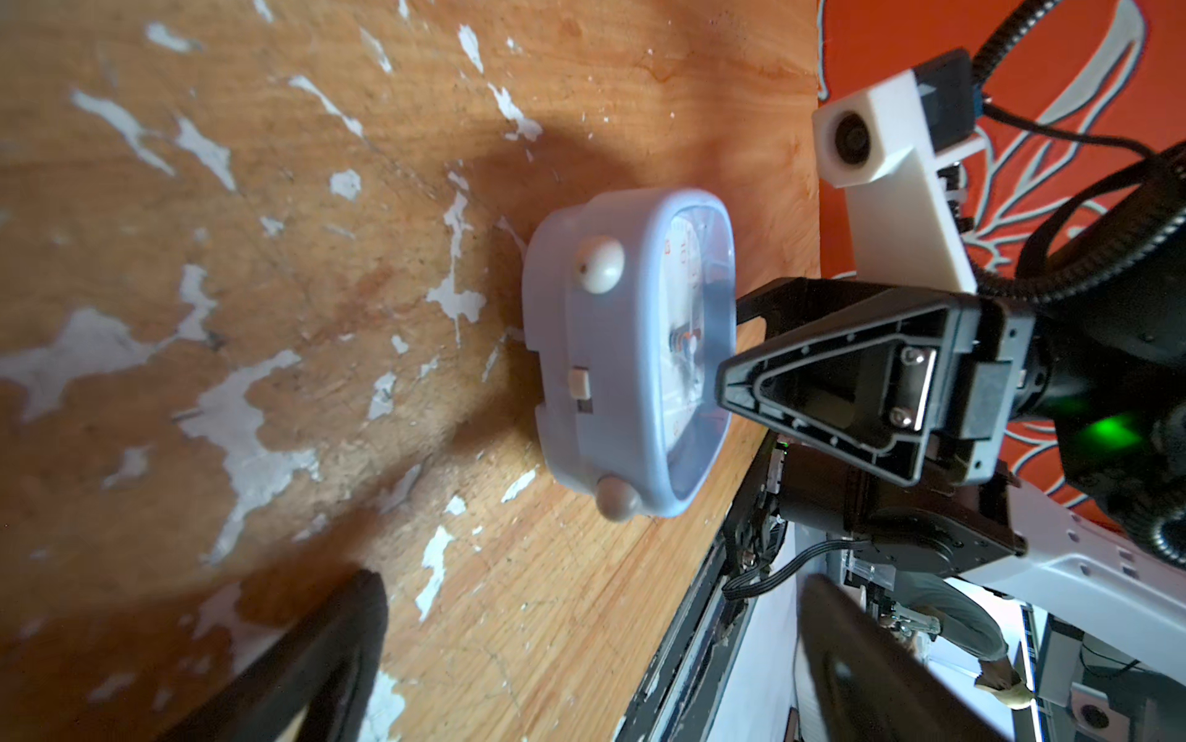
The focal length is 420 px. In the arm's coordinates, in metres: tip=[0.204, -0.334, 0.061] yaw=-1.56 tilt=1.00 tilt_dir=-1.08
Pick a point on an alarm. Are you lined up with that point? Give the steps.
Alarm: at (616, 358)
Spot straight below the gripper: (477, 538)
Error right in the picture ~ 0.010 m
Error up in the picture ~ 0.050 m
Picture right, in the arm's axes = (cos(yaw), sin(yaw)) = (cos(-1.56), sin(-1.56)) = (0.011, -1.000)
Picture up, in the arm's axes = (-sin(yaw), cos(yaw)) = (1.000, 0.011)
Move = error right * picture right + error up * picture up = 0.010 * (0.011, -1.000) + 0.050 * (1.000, 0.011) = (0.050, -0.009) m
Goal = tip + move = (0.204, -0.334) + (0.050, -0.009) = (0.254, -0.343) m
Length of the move = sqrt(0.050**2 + (-0.009)**2) = 0.051 m
Lined up (within 0.02 m)? 0.051 >= 0.02, so no
